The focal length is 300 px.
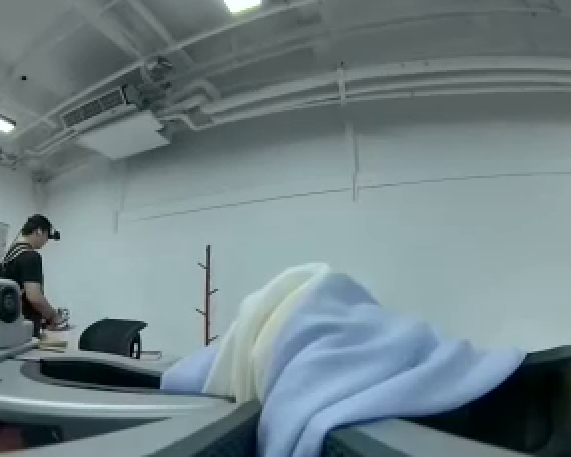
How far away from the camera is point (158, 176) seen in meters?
3.031

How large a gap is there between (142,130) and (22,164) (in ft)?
7.745

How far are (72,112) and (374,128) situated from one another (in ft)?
8.906

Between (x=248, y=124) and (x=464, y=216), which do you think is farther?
(x=248, y=124)

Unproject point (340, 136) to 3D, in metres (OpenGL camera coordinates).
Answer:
(0.463, 0.781, -2.484)

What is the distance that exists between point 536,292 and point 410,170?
1.287 meters

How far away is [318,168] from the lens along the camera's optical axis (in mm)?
2476

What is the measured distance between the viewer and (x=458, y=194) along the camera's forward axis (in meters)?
2.068

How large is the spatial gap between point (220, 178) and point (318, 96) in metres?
1.169

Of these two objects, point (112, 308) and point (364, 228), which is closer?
point (364, 228)

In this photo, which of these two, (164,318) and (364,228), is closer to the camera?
(364,228)

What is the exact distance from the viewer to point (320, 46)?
2458mm

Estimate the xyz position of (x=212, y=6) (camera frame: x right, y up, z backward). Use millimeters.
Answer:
(-580, 1800, -2117)

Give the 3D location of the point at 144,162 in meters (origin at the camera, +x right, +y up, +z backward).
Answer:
(-1.569, 0.752, -3.161)

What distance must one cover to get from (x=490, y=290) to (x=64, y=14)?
3928mm

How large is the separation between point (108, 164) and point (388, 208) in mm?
3236

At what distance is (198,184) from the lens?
2.826 m

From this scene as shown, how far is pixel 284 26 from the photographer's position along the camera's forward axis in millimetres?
2322

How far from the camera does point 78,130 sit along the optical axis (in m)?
2.602

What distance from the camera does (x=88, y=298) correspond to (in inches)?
116.46

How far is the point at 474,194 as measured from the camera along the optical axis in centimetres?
202.9
